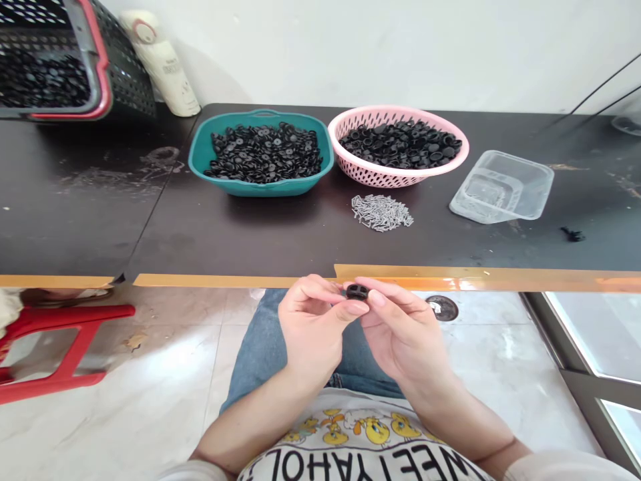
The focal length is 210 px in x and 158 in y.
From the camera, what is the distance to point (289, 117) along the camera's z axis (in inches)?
14.66

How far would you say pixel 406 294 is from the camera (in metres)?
0.20

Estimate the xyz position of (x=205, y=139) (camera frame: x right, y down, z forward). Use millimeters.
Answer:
(-193, -224, 337)

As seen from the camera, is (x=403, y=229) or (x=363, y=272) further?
(x=403, y=229)

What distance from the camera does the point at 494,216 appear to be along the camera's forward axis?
15.79 inches

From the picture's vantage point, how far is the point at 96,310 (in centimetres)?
85.7

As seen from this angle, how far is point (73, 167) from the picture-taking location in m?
0.36

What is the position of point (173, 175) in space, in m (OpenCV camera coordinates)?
(-0.279, -0.162, 0.375)

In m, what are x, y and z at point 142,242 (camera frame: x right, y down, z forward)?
(-0.277, 0.004, 0.303)

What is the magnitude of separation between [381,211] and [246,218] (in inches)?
9.06

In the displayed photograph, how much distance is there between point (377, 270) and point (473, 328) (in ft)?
3.80

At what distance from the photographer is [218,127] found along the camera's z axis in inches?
13.90

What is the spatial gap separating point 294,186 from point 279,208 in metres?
0.07

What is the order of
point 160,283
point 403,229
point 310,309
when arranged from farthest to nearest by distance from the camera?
point 403,229
point 160,283
point 310,309

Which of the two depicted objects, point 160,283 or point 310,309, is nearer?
point 310,309

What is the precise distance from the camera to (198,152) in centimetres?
31.2

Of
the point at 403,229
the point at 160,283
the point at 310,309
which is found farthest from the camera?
the point at 403,229

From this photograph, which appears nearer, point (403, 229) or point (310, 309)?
point (310, 309)

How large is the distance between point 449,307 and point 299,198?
114.2cm

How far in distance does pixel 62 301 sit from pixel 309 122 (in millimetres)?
1231

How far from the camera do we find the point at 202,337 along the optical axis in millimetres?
882

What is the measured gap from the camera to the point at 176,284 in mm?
275

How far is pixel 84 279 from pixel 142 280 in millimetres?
81
